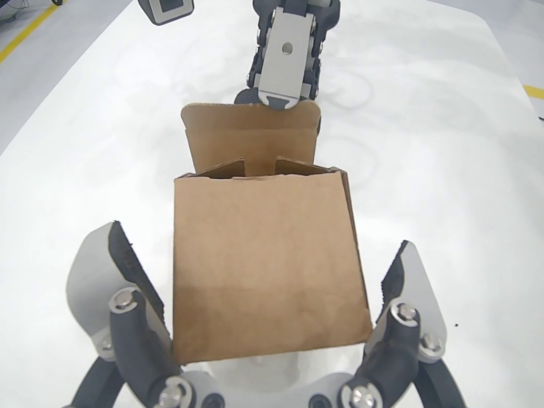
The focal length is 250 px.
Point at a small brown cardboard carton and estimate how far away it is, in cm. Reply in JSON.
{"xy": [266, 268], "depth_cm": 11.0}
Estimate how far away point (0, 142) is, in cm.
104.4
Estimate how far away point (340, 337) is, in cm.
10.6
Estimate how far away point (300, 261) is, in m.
0.11
